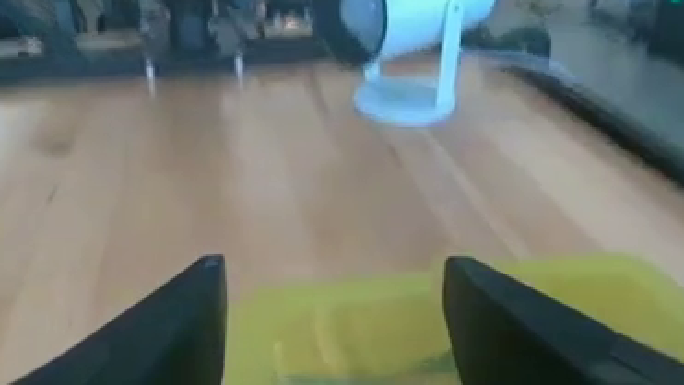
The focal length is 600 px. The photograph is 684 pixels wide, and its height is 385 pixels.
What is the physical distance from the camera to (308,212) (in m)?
0.44

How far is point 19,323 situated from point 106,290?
5.2cm

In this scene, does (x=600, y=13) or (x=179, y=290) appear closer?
(x=179, y=290)

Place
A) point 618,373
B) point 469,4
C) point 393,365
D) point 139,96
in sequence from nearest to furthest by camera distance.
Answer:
point 618,373
point 393,365
point 469,4
point 139,96

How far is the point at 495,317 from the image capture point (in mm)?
89

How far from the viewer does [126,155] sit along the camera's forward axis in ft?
1.69

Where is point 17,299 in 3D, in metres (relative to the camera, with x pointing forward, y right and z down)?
(0.342, -0.196, 0.065)

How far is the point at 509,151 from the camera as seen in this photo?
0.53 metres

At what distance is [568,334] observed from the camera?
0.258ft

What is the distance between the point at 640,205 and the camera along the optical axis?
1.486ft

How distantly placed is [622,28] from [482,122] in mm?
3470

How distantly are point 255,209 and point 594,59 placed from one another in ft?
10.58

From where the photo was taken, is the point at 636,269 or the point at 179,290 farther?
the point at 636,269

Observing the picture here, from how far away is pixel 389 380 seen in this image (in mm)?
301

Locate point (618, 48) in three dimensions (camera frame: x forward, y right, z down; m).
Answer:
(3.456, 1.515, -0.796)

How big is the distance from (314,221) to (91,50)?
440mm

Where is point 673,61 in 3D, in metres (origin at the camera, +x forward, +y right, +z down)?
(3.175, 1.659, -0.660)

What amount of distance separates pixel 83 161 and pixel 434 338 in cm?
34.1

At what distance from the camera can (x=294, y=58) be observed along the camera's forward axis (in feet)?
2.42

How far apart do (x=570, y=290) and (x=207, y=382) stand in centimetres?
31.7

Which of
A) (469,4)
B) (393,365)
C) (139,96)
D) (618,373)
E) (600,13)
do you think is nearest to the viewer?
(618,373)

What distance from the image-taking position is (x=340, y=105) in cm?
61.7
